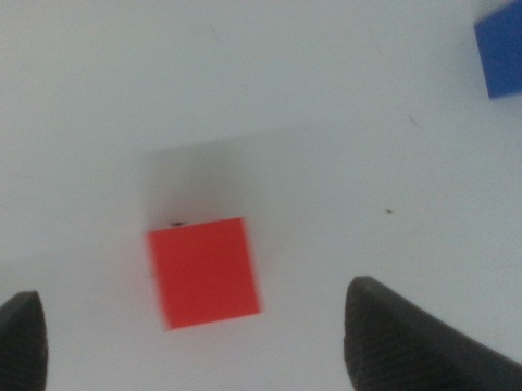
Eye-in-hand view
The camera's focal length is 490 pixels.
### What forward advance puts the fingertips level with the red cube (meters)? Digits only.
0.117

